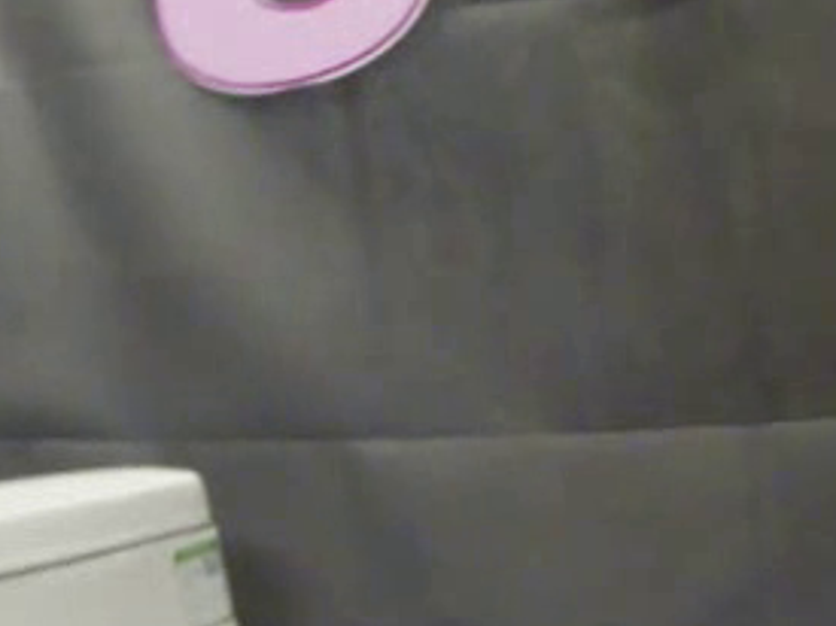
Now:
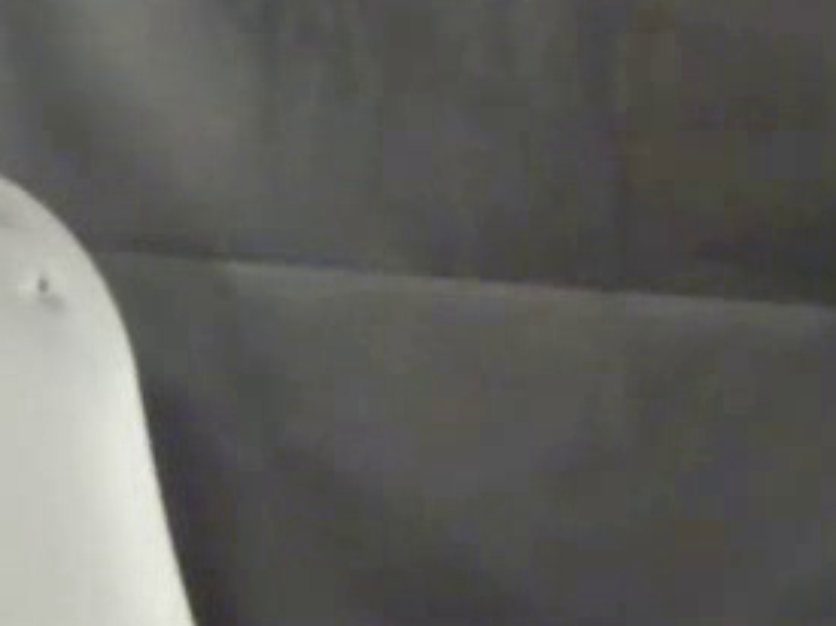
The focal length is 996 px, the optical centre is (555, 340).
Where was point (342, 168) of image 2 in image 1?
[467, 322]
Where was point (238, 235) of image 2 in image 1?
[360, 411]
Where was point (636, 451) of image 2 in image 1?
[819, 577]
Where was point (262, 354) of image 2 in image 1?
[412, 522]
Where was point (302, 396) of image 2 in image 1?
[460, 562]
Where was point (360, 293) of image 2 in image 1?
[506, 449]
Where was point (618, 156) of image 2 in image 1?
[753, 275]
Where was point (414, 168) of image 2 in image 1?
[544, 313]
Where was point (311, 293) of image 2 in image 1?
[455, 454]
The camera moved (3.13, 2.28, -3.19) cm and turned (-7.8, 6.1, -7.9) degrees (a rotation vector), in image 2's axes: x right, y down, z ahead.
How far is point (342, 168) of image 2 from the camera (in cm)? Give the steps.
Match in image 1: (467, 322)
Lens distortion: too large to triangulate
Depth ≈ 71.3 cm
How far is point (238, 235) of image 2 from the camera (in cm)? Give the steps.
Match in image 1: (360, 411)
Lens distortion: too large to triangulate
Depth ≈ 72.6 cm
